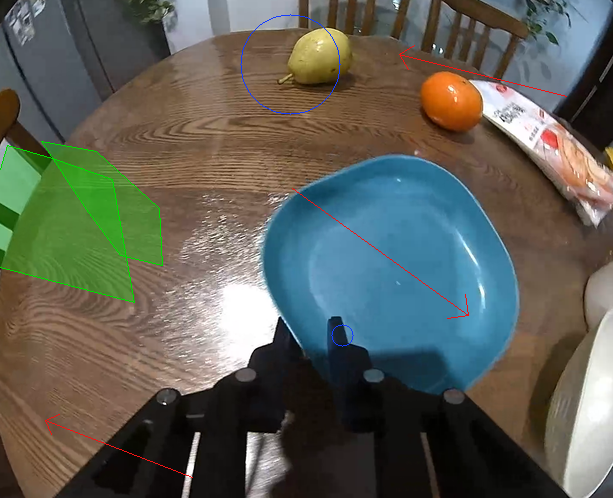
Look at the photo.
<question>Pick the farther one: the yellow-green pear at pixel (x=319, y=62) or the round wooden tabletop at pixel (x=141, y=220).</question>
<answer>the yellow-green pear</answer>
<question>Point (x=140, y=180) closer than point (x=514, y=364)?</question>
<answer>no</answer>
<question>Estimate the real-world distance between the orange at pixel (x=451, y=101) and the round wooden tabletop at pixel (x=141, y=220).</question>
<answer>0.260 meters</answer>
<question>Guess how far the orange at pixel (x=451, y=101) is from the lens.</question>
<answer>0.172 meters</answer>
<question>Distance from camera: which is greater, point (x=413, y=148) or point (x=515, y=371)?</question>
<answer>point (x=413, y=148)</answer>
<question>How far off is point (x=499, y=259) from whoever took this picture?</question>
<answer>0.121 meters</answer>
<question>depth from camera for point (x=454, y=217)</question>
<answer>0.139 meters</answer>
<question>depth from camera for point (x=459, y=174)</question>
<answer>0.183 meters</answer>
